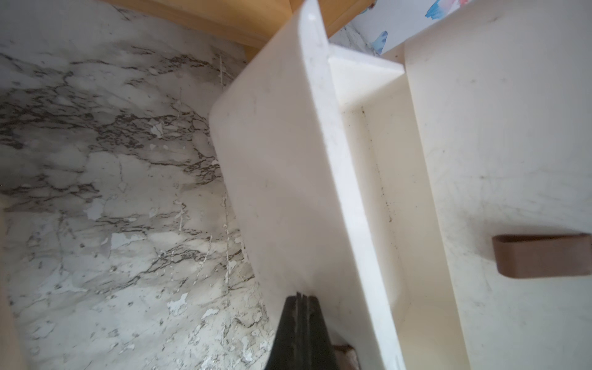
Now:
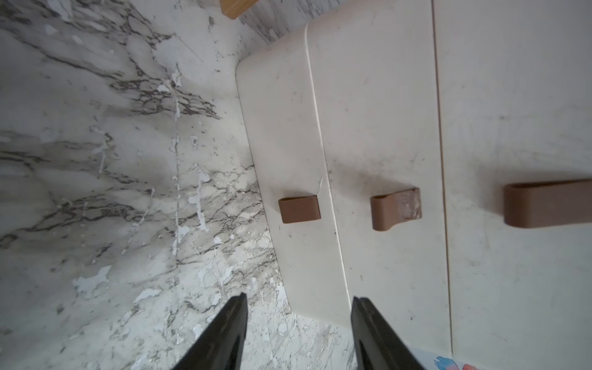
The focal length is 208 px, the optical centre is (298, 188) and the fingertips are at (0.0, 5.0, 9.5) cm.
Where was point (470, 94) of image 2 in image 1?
[450, 158]
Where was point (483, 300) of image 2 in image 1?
[493, 339]
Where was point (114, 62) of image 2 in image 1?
[185, 154]
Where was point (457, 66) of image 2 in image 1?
[434, 136]
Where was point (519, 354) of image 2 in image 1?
out of view
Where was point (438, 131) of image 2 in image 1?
[428, 186]
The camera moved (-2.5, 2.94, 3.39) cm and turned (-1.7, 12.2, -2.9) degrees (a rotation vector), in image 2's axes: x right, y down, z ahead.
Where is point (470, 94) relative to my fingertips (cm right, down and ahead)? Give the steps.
Match in image 1: (450, 158)
Lens distortion: small
With the camera's turn undone = (450, 158) rotated by (1.7, -12.2, 2.9) degrees = (392, 161)
Parallax in x = 392 - 470 = -78 px
Pixels from centre = 392 - 298 = 94 px
Depth = (focal length · move right - pixels from centre · move ahead) / parallax = (208 · (-2.5) - 94 · 3.39) / (-78) = (-520 - 318.66) / (-78) = -838.66 / (-78) = 10.8 cm
Right of the camera ≈ 9.0 cm
Down from the camera ≈ -4.6 cm
Offset = (right, down, depth) - fingertips = (9.0, -4.6, 10.8) - (0.0, 5.0, 9.5) = (9.0, -9.6, 1.3) cm
Would the fingertips close on that exact spot? no
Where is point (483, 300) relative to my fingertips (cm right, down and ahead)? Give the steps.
Match in image 1: (493, 339)
Lens distortion: small
With the camera's turn undone = (493, 339) rotated by (1.7, -12.2, 2.9) degrees = (414, 316)
Parallax in x = 414 - 483 = -69 px
Pixels from centre = 414 - 298 = 116 px
Depth = (focal length · move right - pixels from centre · move ahead) / parallax = (208 · (-2.5) - 116 · 3.39) / (-69) = (-520 - 393.24) / (-69) = -913.24 / (-69) = 13.2 cm
Right of the camera ≈ 11.8 cm
Down from the camera ≈ 6.6 cm
Offset = (right, down, depth) - fingertips = (11.8, 6.6, 13.2) - (0.0, 5.0, 9.5) = (11.8, 1.6, 3.7) cm
Would the fingertips close on that exact spot? no
